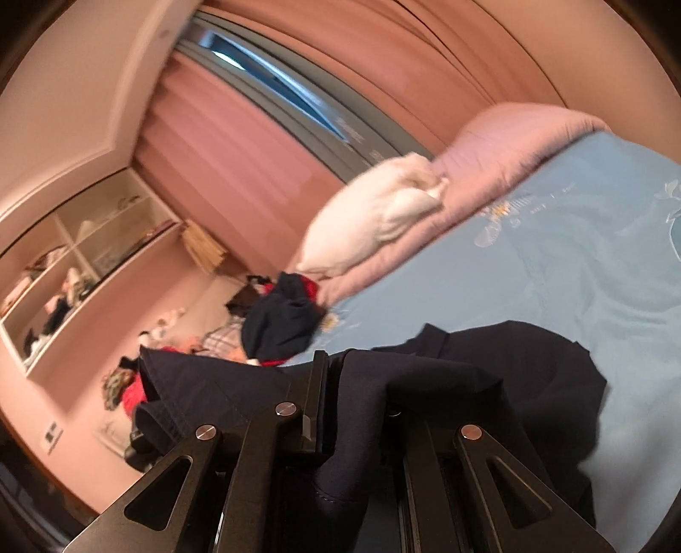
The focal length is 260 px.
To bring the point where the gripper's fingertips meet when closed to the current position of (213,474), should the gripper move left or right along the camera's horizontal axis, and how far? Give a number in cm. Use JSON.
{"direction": "left", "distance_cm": 3.6}

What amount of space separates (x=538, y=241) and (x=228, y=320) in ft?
4.536

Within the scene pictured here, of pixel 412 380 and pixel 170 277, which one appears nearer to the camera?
pixel 412 380

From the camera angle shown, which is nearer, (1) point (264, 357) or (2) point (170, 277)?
(1) point (264, 357)

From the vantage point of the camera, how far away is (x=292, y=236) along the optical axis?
1.387 meters

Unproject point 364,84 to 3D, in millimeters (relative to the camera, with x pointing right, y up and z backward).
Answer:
(123, 1009, -991)

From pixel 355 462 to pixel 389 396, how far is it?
0.028 metres

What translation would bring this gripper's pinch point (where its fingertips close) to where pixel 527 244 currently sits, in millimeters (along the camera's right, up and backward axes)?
(321, 118, -235)

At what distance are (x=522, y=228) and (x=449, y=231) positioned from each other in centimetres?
23.7

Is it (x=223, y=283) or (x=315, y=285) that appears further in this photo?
(x=223, y=283)

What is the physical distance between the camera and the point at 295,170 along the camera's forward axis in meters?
1.171

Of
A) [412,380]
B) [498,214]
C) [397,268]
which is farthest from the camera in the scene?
[397,268]

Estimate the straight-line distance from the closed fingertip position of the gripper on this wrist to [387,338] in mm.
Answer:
414

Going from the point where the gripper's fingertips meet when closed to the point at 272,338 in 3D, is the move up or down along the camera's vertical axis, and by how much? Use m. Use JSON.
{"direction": "down", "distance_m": 0.110}

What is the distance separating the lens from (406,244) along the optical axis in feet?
2.246

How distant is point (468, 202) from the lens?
57.2 centimetres

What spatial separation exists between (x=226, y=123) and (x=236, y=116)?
0.222ft

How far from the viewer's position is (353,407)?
80 millimetres

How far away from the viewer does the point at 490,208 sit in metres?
0.541

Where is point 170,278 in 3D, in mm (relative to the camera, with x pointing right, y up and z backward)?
(-1048, 85, -1398)

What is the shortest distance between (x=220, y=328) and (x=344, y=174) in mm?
976

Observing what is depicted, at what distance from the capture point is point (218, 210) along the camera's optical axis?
1375 mm

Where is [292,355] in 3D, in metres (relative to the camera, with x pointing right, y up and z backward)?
(-0.150, -0.200, -0.811)

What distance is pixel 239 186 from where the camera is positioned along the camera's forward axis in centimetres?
126.7

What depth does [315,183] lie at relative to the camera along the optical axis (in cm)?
118.9

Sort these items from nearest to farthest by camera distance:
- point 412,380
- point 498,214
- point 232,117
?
point 412,380 → point 498,214 → point 232,117

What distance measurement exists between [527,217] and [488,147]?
381 millimetres
